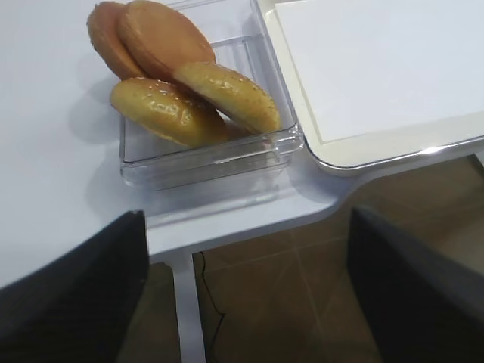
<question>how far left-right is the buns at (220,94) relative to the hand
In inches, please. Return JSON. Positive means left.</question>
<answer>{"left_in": 0.6}</answer>
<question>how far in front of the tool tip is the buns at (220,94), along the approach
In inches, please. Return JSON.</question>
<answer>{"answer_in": 5.9}</answer>
